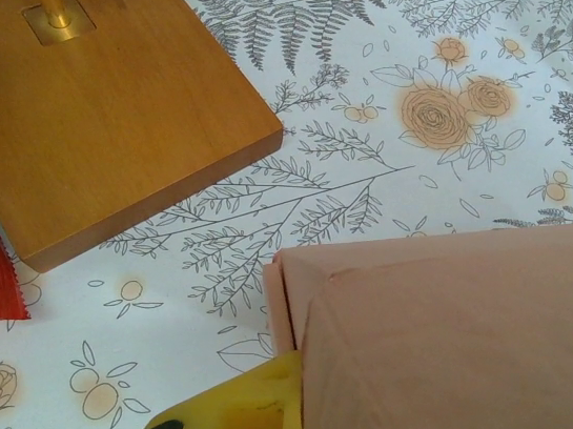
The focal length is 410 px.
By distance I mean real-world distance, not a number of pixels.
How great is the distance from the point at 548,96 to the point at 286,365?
9.99 inches

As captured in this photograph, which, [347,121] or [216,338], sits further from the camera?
[347,121]

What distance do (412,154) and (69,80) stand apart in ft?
0.56

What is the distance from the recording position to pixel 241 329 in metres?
0.17

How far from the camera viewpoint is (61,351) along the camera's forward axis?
6.25 inches

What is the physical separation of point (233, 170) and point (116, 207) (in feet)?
0.18

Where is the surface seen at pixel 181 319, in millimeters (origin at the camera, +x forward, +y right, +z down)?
(169, -43, 43)

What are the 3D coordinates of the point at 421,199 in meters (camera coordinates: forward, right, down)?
(0.206, 0.068, -0.008)

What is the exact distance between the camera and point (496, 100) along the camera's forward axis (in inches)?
9.46

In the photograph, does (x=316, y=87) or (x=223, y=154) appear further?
(x=316, y=87)

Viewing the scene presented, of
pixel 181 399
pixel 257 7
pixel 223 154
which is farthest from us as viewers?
pixel 257 7

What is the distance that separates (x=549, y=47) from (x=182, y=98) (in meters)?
0.24

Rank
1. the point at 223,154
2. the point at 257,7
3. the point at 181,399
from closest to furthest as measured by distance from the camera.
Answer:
the point at 181,399, the point at 223,154, the point at 257,7

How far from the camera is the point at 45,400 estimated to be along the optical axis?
0.497 ft

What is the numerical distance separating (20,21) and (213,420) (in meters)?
0.21

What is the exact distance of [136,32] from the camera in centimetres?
20.4

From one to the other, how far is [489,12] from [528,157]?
115 millimetres

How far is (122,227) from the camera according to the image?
0.18m

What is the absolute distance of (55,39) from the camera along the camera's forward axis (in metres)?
0.20

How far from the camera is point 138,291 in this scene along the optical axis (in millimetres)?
171

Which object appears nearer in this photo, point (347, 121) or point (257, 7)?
point (347, 121)

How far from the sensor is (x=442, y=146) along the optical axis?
221 millimetres

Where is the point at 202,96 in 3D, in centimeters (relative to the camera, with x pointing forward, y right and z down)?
(19.3, -3.9, -5.5)
